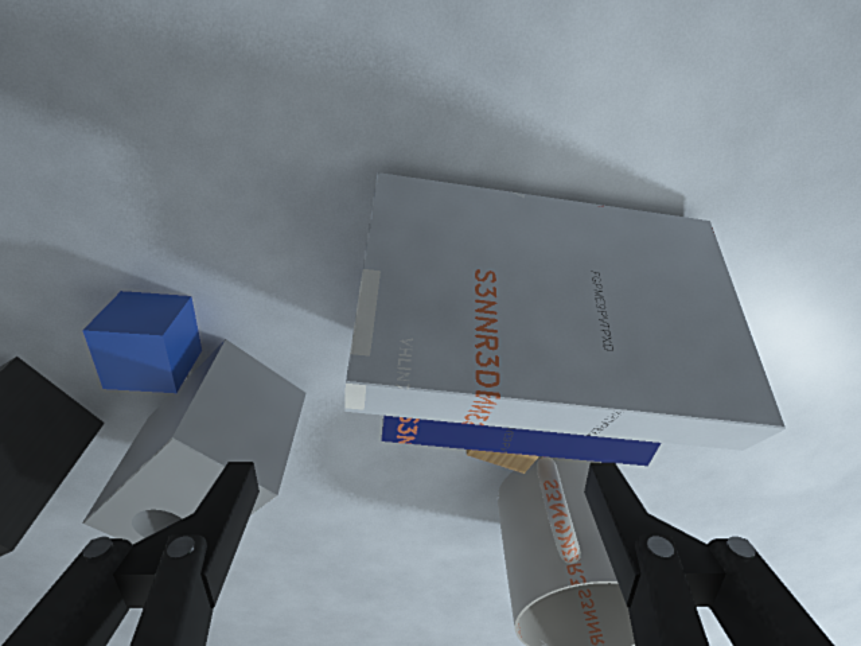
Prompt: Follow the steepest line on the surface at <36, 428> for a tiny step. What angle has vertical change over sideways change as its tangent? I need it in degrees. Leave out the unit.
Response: 90

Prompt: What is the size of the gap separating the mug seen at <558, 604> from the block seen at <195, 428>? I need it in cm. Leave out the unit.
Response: 11.8

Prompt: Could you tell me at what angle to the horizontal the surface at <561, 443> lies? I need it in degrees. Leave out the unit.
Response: 0

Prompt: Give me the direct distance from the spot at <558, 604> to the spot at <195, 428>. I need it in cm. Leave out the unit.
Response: 22.3

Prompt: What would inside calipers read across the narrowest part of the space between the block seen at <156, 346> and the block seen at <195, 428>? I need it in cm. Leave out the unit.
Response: 0.4

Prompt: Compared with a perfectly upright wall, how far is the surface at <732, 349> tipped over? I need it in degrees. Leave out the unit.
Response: 23

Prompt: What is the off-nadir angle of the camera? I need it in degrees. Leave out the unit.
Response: 34

